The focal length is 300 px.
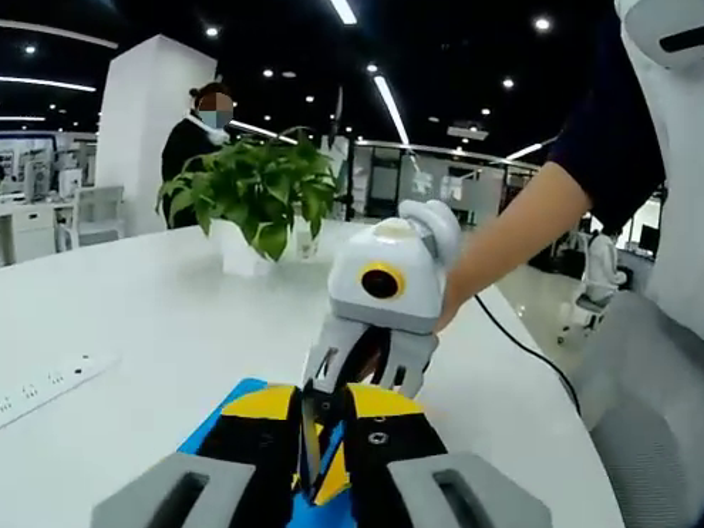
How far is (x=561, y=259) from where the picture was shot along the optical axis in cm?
445.4

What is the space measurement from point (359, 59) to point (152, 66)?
8.516ft

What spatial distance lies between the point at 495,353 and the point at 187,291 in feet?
1.861

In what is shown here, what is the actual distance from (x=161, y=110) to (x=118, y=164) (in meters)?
0.747

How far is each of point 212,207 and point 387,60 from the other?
3.885 meters

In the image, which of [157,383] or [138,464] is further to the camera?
[157,383]

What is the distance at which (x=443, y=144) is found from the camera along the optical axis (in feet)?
17.252

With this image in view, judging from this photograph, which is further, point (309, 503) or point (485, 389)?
point (485, 389)

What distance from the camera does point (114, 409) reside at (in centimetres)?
20.2

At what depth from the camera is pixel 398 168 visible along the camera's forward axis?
203.79 inches

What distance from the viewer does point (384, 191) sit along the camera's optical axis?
527.9 cm

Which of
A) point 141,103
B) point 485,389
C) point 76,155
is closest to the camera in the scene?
point 485,389

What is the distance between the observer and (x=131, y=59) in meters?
2.070

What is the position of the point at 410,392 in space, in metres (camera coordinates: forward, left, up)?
(0.172, -0.037, -0.079)

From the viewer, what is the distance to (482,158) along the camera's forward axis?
5042mm

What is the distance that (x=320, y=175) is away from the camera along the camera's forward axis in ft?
2.085

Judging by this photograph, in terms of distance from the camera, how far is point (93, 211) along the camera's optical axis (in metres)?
1.722

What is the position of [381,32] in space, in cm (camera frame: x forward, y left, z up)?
(266.1, -42.2, 261.1)

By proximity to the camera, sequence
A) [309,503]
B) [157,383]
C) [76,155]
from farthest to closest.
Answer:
[76,155] > [157,383] > [309,503]

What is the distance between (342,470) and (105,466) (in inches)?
7.85

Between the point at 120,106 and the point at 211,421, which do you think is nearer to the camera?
the point at 211,421

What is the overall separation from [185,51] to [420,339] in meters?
3.816

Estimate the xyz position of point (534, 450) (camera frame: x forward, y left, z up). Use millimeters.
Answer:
(227, -197, -195)
